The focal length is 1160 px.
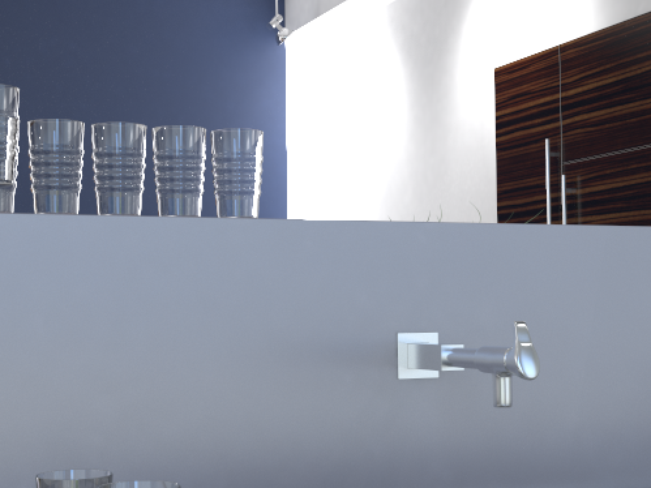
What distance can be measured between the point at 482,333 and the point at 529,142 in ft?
15.0

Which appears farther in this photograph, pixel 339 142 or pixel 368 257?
pixel 339 142

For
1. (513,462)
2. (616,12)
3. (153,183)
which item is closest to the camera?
(513,462)

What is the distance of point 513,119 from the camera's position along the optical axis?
6.21m

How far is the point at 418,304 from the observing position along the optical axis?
159cm

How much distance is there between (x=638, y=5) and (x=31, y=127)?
4.47m

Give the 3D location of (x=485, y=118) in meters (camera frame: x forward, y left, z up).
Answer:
(6.57, -0.90, 0.71)

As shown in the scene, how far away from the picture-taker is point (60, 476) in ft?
3.59

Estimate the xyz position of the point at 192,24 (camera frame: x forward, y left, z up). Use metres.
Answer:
(8.23, 0.95, 1.56)

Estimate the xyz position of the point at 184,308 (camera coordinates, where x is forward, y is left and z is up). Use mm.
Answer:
(1453, 178, -82)

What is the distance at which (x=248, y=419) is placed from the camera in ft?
4.85

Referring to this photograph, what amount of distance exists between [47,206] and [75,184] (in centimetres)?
4

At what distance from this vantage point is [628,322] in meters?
1.73

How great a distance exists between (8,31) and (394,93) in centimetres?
261

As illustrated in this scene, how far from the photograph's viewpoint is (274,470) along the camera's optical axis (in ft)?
4.89

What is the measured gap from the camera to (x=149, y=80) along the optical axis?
8.07 metres

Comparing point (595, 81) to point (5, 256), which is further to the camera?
point (595, 81)

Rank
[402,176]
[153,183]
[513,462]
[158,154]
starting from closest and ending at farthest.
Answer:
[158,154] < [513,462] < [402,176] < [153,183]

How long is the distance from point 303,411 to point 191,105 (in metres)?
6.84

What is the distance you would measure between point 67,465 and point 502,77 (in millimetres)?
5223

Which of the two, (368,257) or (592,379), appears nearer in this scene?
(368,257)

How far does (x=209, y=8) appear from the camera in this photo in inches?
326

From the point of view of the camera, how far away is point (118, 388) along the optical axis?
141cm
